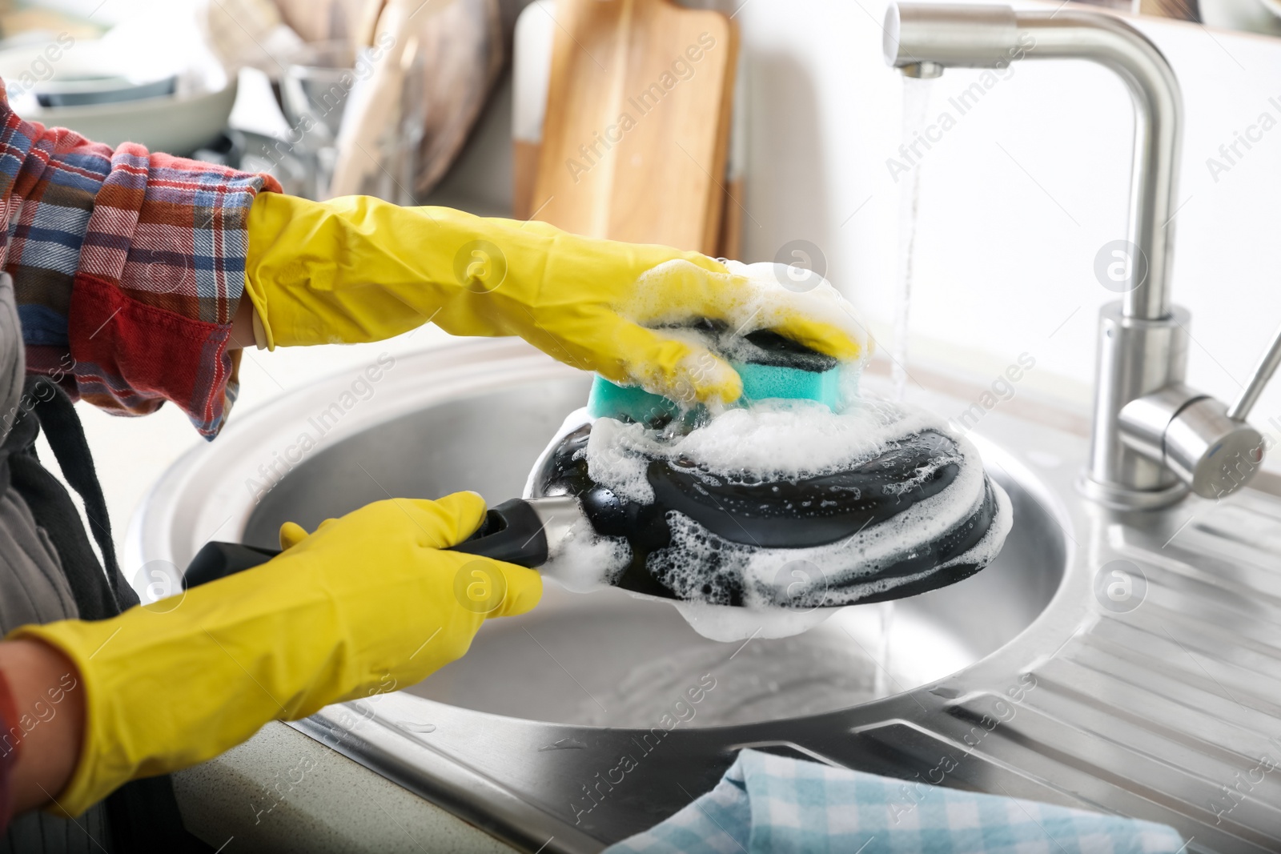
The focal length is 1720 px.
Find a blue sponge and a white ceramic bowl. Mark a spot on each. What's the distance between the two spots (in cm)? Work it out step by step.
Blue sponge: at (753, 390), depth ≈ 68.8 cm
White ceramic bowl: at (147, 121), depth ≈ 106.2 cm
Gap across the image ≈ 39.0 cm
Depth gap = 106.2 - 68.8 = 37.4 cm
Straight-line distance = √(gap across the image² + depth gap²) = √(39.0² + 37.4²) = 54.0 cm
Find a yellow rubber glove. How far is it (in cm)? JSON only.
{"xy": [516, 290], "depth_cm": 71.1}
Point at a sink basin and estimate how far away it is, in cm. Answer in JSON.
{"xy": [655, 638], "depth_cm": 88.8}
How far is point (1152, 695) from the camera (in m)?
0.68
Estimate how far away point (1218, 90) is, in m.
0.83
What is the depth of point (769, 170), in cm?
104.5
